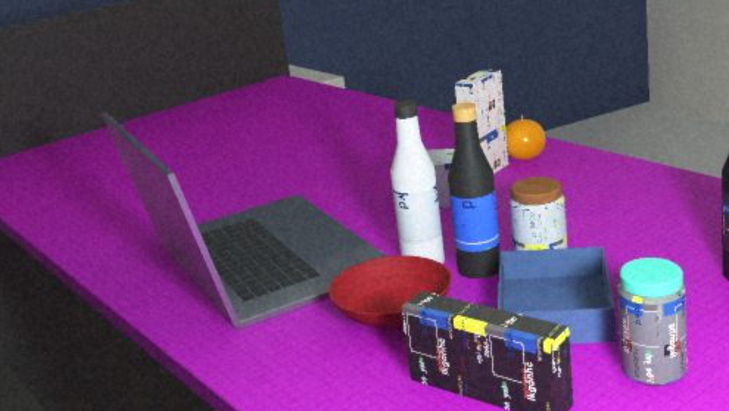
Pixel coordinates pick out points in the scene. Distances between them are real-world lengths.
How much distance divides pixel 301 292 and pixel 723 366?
53.5 cm

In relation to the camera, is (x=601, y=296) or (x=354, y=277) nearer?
(x=601, y=296)

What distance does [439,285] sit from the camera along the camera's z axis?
1.204 metres

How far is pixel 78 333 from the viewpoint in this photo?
7.448 feet

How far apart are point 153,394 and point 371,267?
4.456ft

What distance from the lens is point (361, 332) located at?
1165mm

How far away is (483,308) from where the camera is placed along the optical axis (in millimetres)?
989

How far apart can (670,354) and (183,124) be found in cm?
140.8

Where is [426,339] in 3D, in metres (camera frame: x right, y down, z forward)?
(0.066, 0.143, 1.014)

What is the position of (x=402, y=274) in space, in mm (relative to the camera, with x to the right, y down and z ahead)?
(51, 91, 1247)

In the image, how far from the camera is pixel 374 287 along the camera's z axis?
124.1cm

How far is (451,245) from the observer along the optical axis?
1.359 metres

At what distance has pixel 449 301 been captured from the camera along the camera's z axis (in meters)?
1.014

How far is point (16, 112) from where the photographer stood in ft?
6.751

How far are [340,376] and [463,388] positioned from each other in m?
0.150

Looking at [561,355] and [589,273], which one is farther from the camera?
[589,273]
